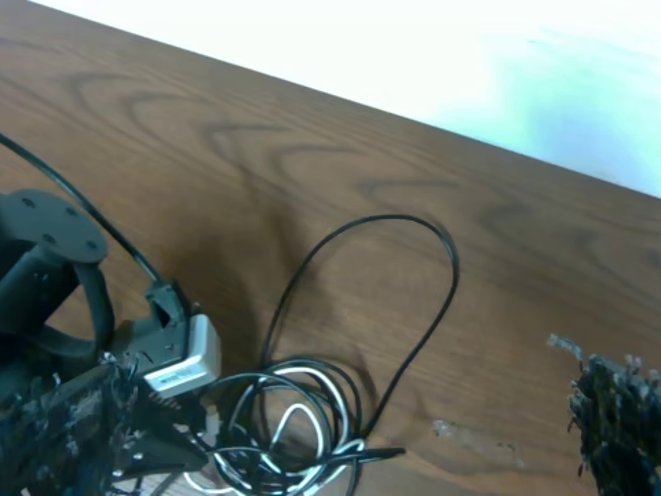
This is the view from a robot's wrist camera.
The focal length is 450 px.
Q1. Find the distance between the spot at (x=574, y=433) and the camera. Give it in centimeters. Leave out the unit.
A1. 38.6

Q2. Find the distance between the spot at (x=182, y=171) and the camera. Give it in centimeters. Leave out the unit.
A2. 51.1

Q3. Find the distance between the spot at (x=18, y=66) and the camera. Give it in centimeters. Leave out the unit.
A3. 58.5

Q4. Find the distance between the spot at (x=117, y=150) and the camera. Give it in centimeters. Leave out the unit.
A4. 52.6

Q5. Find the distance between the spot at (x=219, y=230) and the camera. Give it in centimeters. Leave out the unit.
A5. 48.0

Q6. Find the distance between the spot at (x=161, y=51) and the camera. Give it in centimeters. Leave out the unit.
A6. 58.4

